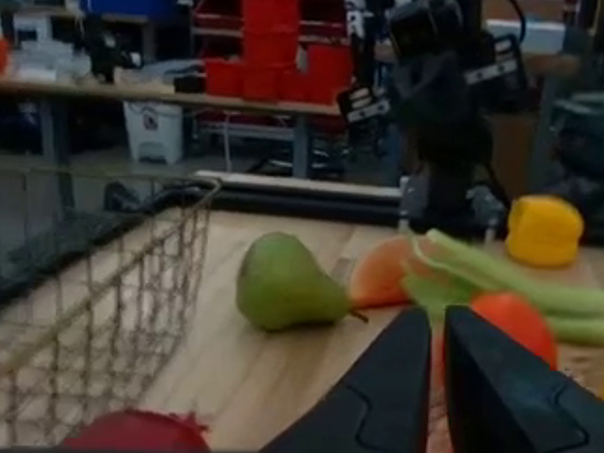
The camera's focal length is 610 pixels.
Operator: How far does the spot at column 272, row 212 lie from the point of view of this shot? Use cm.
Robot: About 79.9 cm
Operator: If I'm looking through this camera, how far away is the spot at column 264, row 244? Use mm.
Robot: About 500 mm
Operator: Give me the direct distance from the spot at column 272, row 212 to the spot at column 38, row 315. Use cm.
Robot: About 33.7 cm
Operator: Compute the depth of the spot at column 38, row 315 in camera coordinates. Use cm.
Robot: About 52.7 cm
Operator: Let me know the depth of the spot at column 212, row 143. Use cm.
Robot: About 480.2 cm
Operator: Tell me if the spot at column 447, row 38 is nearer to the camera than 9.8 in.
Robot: Nope
